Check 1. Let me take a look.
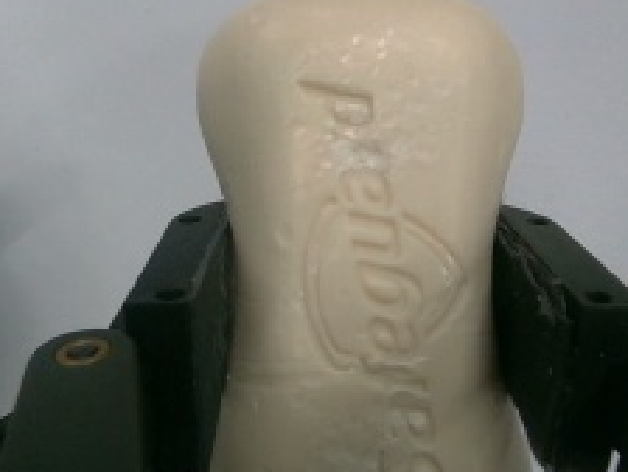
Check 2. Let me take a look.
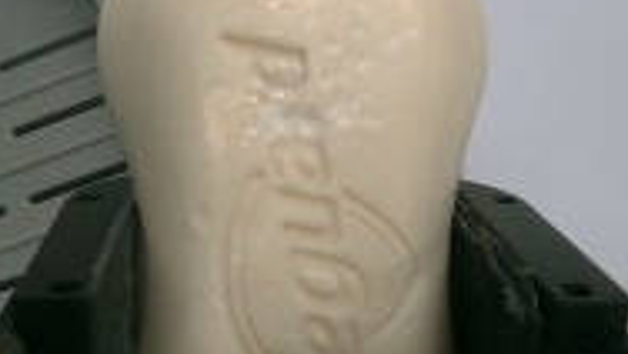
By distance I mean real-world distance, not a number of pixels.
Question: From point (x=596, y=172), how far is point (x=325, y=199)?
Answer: I'd say 162 millimetres.

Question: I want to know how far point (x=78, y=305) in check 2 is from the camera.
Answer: Somewhere near 66 millimetres.

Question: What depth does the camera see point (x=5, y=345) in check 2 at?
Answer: 65 millimetres from the camera.

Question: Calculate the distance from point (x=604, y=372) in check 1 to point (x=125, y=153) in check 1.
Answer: It comes to 174 millimetres.

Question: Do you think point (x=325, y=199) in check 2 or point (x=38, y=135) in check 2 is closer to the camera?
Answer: The nearer one is point (x=325, y=199) in check 2.

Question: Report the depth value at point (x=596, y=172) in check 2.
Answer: Maybe 220 millimetres.

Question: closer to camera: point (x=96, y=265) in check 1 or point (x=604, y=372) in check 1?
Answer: Point (x=604, y=372) in check 1.

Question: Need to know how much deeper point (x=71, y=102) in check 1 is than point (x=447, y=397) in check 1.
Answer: It's 134 millimetres deeper.

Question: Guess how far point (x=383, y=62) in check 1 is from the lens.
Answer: Depth: 78 millimetres.

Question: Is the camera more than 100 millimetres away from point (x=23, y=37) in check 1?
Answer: yes

